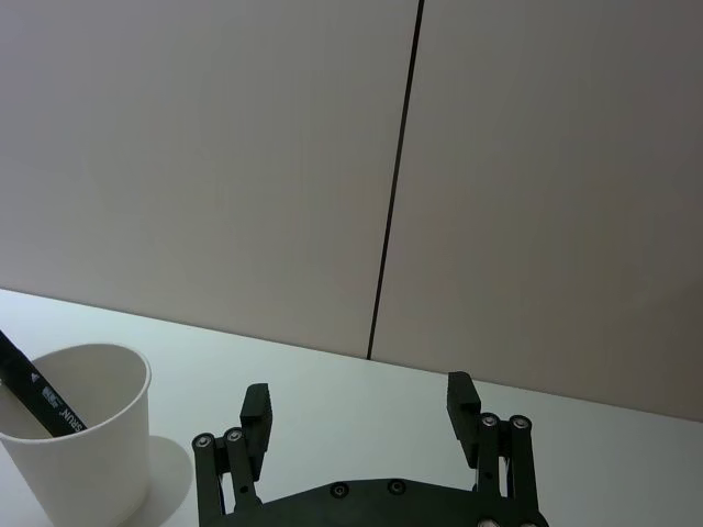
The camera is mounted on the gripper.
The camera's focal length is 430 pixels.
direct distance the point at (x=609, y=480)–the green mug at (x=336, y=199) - Green mug not visible.
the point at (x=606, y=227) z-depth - 384 mm.
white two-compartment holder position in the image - Not in frame.
